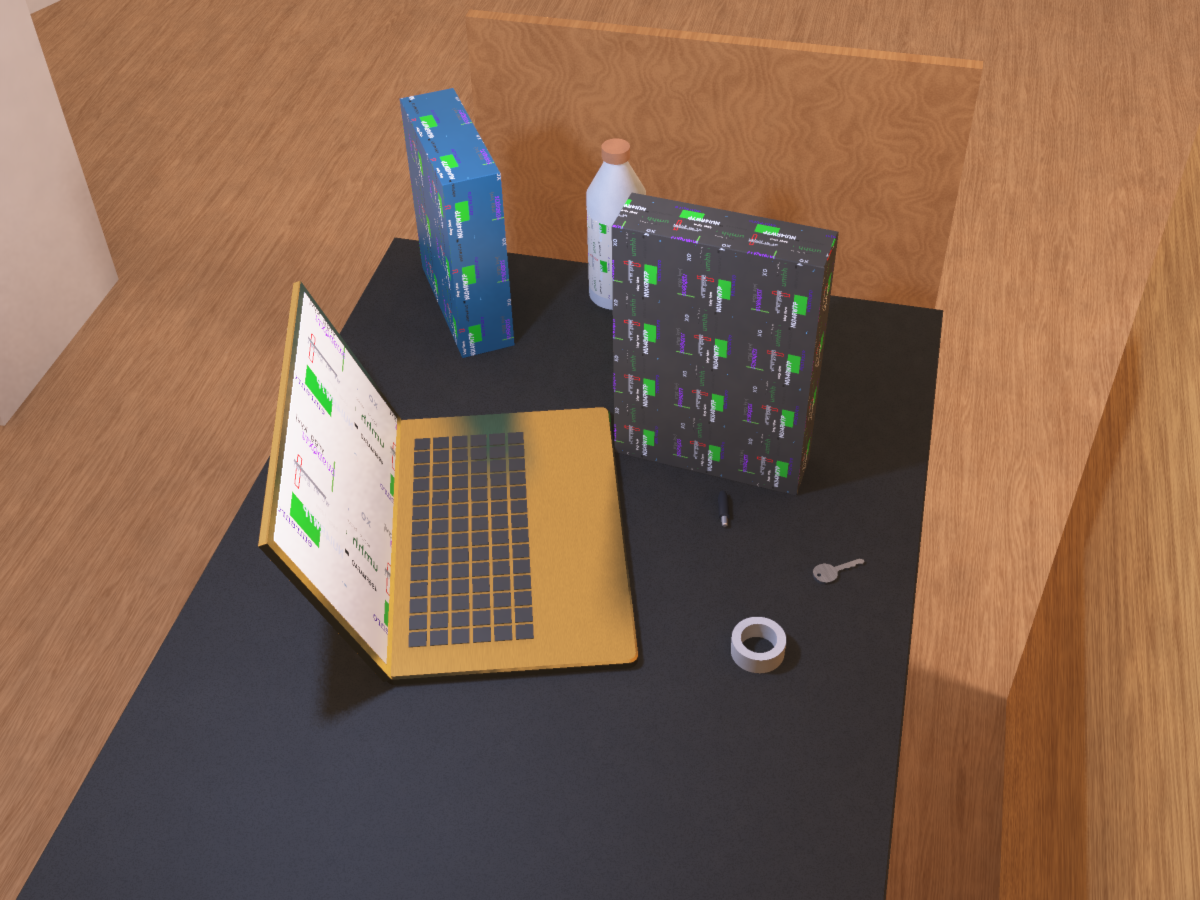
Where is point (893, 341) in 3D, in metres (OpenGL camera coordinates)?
(0.324, 0.120, -1.511)

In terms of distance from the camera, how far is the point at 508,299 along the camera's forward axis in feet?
4.820

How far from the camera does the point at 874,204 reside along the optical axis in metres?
1.885

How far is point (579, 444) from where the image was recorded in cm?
138.8

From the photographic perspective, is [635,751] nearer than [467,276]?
Yes

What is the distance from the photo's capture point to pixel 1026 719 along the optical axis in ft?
5.961

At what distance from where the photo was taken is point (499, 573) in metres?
1.269

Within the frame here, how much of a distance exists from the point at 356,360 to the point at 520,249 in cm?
77.4

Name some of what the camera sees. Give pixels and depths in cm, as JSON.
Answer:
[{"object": "key", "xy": [832, 572], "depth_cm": 127.5}]

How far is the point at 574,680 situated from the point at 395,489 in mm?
280

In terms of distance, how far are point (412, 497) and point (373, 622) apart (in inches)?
7.16

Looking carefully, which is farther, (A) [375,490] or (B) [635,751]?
(A) [375,490]

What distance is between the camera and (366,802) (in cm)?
111.7

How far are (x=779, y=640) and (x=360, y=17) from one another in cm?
278.0

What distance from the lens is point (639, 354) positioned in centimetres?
129.1

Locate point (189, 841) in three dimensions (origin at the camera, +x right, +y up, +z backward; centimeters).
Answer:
(-32.8, -31.3, -109.5)

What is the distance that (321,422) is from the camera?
1.224 meters

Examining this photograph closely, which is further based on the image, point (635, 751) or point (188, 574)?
point (188, 574)
